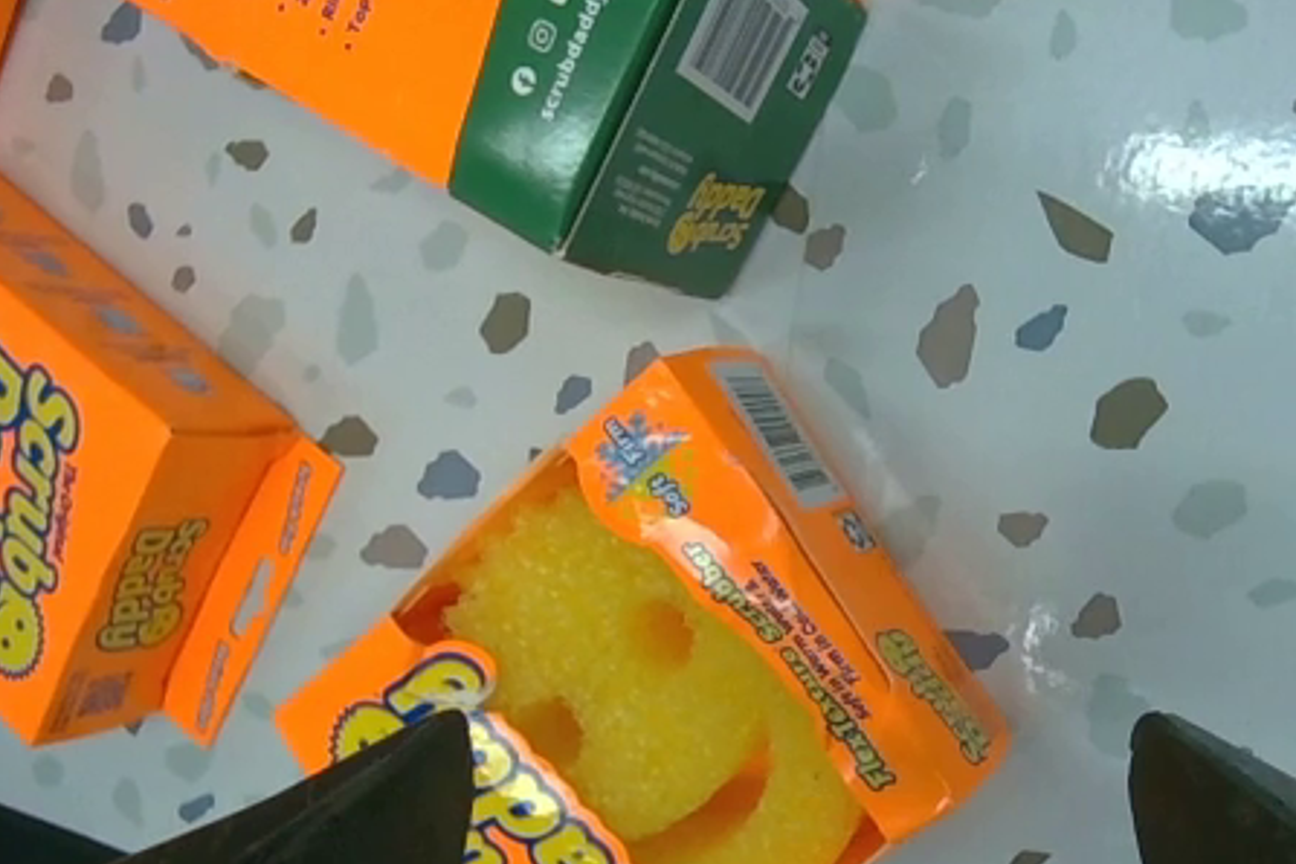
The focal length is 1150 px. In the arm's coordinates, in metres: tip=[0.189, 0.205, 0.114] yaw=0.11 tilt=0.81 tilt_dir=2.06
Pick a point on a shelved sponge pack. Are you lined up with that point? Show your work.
Shelved sponge pack: pixel (705, 682)
Spot straight below the gripper: (977, 627)
Offset right in the picture ≈ -0.046 m
Offset up in the picture ≈ -0.008 m
Picture right, in the arm's axes = (cos(yaw), sin(yaw)) = (cos(0.11), sin(0.11)) = (0.994, 0.110)
Picture up, in the arm's axes = (-sin(yaw), cos(yaw)) = (-0.110, 0.994)
Move = offset right * picture right + offset up * picture up = -0.046 * (0.994, 0.110) + (-0.008) * (-0.110, 0.994) = (-0.045, -0.013) m
New position = tip + move = (0.189, 0.205) + (-0.045, -0.013) = (0.144, 0.192) m
Length of the move = sqrt((-0.045)^2 + (-0.013)^2) = 0.047 m
Lined up (within 0.02 m)? 0.047 >= 0.02, so no
